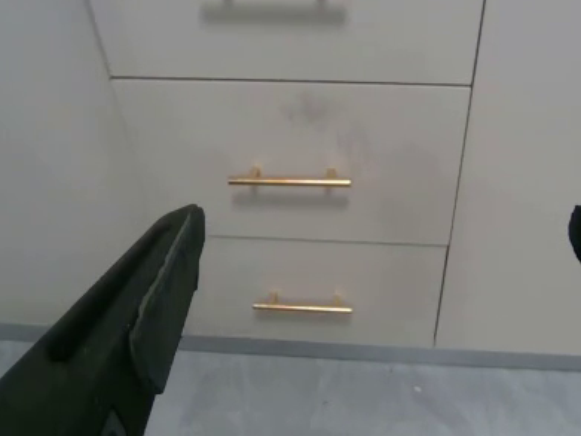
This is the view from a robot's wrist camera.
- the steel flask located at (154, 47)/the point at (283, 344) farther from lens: not found
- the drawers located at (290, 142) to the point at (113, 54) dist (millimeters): 216
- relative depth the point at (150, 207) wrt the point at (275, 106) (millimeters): 127
